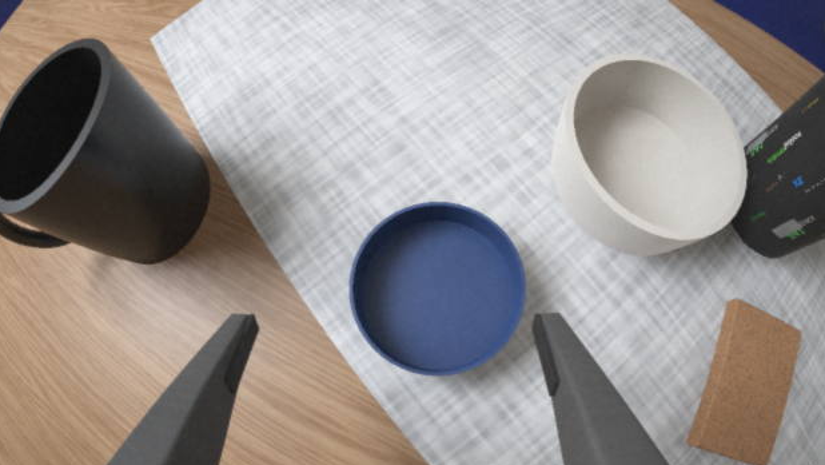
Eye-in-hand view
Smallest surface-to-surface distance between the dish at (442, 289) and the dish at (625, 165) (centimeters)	4cm
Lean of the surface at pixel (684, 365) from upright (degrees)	90°
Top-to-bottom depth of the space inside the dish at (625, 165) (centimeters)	4cm
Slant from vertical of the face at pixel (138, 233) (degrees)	3°
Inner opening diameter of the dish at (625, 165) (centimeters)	9cm
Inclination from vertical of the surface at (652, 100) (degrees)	6°
